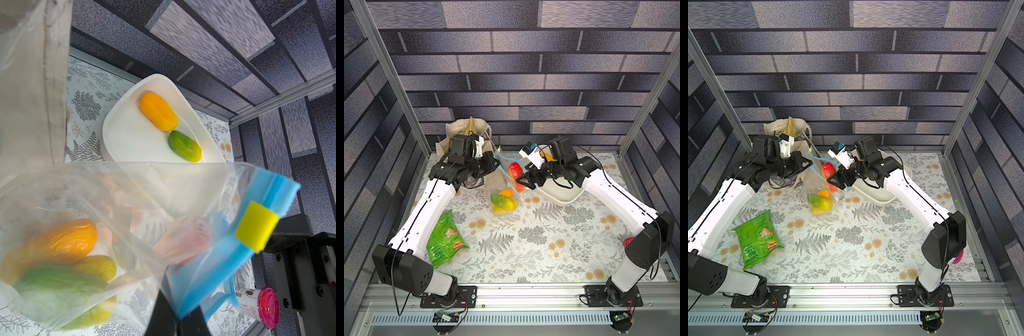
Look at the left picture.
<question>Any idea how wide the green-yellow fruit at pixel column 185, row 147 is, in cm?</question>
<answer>5.9 centimetres</answer>
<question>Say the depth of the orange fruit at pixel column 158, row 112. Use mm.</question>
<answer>480 millimetres</answer>
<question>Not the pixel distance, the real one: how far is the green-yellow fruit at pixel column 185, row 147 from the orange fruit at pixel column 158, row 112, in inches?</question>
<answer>4.5 inches</answer>
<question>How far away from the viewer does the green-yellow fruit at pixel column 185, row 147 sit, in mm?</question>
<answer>527 millimetres</answer>
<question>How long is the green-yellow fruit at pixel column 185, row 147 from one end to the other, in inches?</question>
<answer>4.7 inches</answer>
